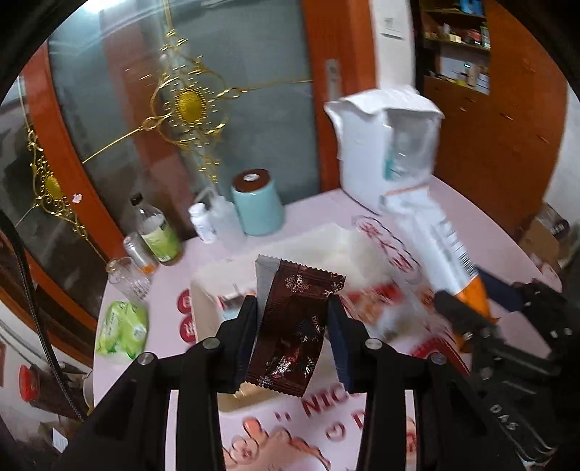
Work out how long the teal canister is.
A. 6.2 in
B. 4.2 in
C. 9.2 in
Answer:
A.
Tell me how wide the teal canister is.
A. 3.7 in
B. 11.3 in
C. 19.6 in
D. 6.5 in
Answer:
A.
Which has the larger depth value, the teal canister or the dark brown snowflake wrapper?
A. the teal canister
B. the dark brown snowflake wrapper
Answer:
A.
